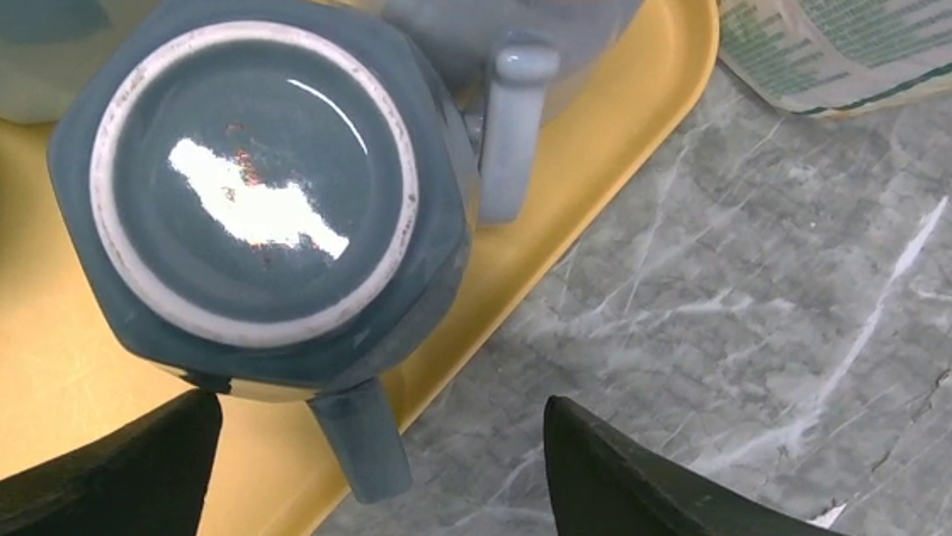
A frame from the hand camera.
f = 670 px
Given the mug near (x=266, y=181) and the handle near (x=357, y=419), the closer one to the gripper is the handle.
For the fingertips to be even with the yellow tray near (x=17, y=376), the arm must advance 3.6 centimeters.
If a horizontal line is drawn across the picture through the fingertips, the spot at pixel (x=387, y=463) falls below it.
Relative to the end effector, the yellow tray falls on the left.
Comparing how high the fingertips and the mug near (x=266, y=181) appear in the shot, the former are lower.
